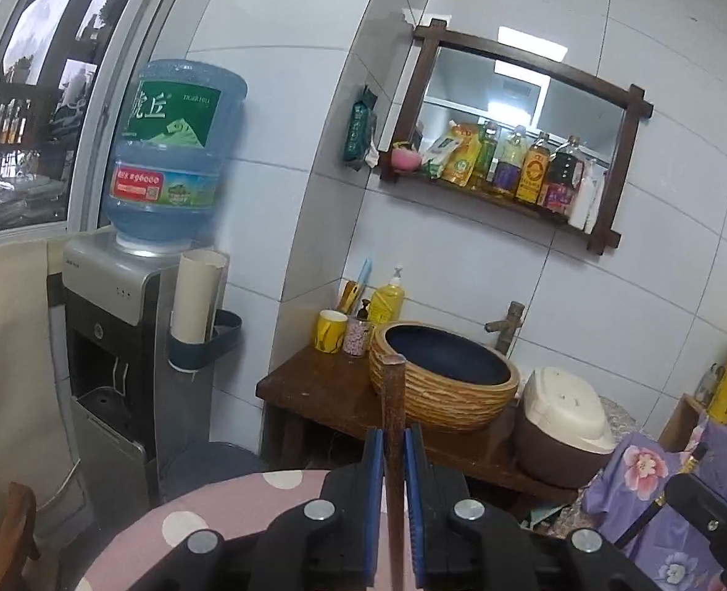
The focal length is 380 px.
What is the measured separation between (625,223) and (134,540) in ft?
4.552

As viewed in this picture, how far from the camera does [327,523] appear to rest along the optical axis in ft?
0.232

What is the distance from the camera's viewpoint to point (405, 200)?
1151 mm

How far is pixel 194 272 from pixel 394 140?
0.734 m

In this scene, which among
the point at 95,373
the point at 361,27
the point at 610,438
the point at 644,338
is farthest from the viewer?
the point at 644,338

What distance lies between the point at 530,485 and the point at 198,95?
1069 millimetres

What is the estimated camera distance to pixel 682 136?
82.9 centimetres

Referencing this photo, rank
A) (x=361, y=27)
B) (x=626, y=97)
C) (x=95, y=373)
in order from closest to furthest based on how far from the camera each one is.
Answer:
(x=361, y=27)
(x=95, y=373)
(x=626, y=97)

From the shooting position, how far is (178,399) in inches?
32.22

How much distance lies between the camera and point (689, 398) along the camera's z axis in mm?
927

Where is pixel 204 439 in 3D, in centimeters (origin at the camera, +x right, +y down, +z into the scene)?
(-48.0, 41.0, 99.3)

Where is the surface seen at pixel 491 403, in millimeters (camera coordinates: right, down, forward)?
(284, 237, 783)

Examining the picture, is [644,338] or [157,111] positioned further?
[644,338]

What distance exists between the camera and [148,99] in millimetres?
589

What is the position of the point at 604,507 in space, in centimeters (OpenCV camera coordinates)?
(53.7, 46.3, 61.9)

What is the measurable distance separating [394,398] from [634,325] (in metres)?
1.240

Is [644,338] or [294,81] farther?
[644,338]

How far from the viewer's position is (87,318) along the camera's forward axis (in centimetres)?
69.0

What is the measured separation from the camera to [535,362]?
1118 millimetres

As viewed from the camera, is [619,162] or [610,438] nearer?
[610,438]

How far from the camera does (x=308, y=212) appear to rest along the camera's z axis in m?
0.859

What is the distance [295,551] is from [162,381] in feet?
2.678

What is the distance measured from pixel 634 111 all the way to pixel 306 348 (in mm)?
1262
